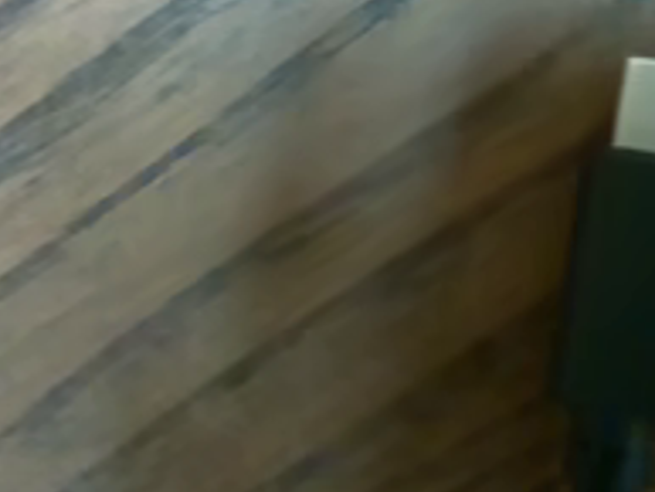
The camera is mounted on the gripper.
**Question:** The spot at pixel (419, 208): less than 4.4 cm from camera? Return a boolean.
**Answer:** False

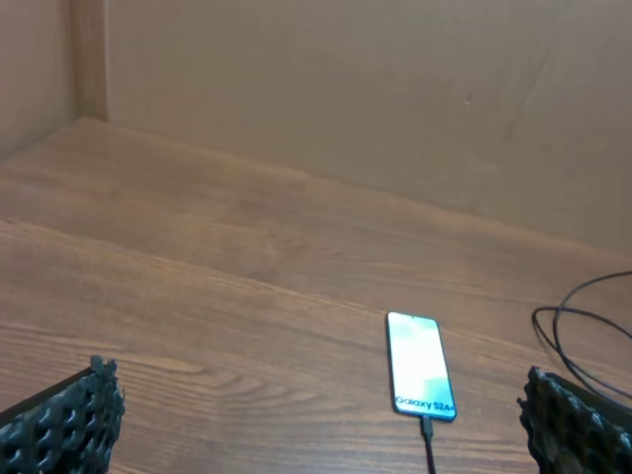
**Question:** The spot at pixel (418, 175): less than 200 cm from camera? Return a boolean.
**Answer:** True

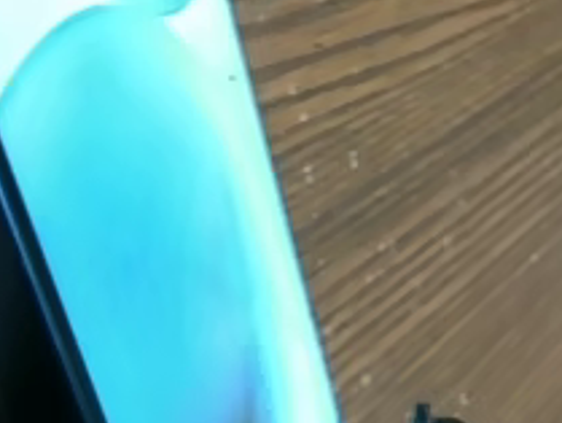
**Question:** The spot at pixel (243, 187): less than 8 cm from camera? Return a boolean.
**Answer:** False

